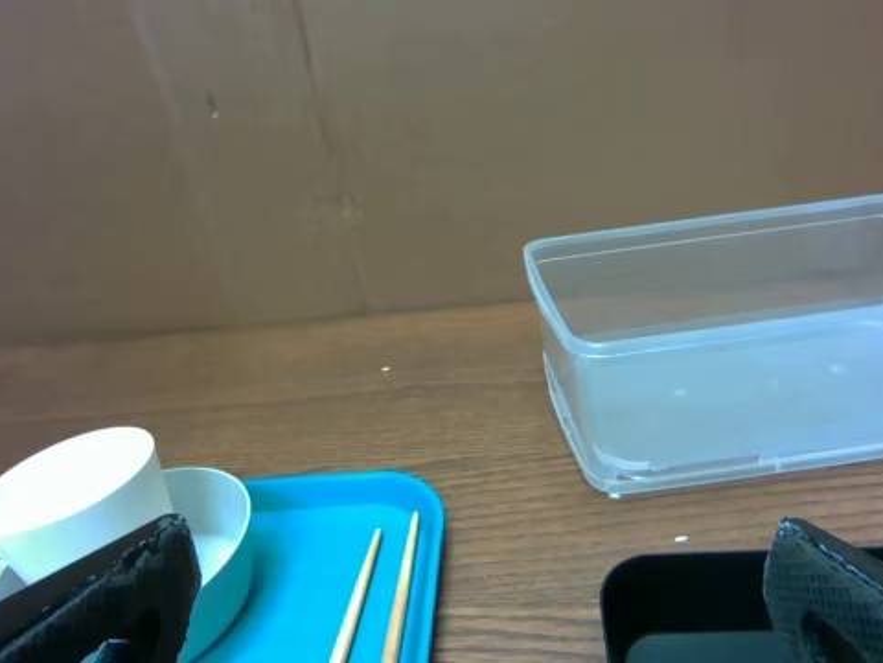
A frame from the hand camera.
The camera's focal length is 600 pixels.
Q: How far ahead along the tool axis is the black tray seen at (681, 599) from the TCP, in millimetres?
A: About 119 mm along the axis.
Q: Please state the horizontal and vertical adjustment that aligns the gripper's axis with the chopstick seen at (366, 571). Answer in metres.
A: Move the gripper 0.061 m left and 0.180 m down.
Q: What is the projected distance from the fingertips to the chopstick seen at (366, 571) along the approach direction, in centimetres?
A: The chopstick seen at (366, 571) is 16.4 cm ahead.
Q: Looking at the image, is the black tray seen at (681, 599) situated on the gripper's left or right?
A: Pretty sure it's right.
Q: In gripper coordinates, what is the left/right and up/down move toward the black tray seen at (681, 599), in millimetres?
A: Go 90 mm right and 148 mm down.
